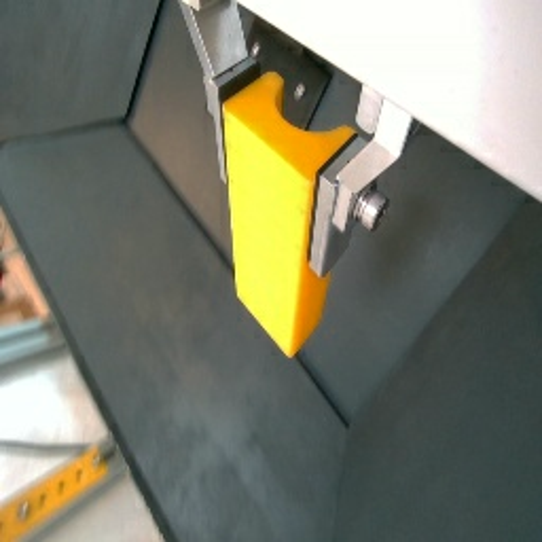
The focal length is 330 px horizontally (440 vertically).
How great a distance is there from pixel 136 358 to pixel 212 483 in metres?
0.149

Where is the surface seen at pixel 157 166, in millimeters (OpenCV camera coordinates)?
(-170, -125, 524)

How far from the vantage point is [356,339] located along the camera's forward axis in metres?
0.377

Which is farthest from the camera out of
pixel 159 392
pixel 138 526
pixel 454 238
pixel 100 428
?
pixel 100 428

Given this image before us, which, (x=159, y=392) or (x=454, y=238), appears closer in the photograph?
(x=454, y=238)

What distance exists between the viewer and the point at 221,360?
41.0cm

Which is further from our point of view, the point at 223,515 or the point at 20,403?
the point at 20,403

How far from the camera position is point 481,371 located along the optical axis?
0.264 m

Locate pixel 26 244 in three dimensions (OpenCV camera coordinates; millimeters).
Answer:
(-347, -29, 476)

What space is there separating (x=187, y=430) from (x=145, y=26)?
0.440m

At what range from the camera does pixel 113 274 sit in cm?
45.5

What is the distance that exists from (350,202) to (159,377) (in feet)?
1.179

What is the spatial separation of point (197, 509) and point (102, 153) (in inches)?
16.76

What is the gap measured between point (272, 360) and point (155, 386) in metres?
0.144

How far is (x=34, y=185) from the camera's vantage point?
1.672 ft

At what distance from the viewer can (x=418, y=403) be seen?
1.008 feet

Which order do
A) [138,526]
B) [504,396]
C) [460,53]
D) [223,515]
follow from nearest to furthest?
[460,53]
[504,396]
[223,515]
[138,526]

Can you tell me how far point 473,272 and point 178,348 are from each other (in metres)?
0.330

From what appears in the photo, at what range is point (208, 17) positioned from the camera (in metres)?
0.118

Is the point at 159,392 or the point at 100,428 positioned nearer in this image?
the point at 159,392

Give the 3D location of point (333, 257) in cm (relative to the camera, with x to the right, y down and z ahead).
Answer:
(2.7, -0.4, 13.1)

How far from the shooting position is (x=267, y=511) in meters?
0.354

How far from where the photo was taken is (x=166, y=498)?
0.359 metres
